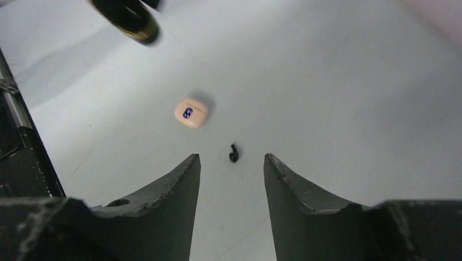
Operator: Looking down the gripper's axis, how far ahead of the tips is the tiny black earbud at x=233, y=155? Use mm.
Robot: 128 millimetres
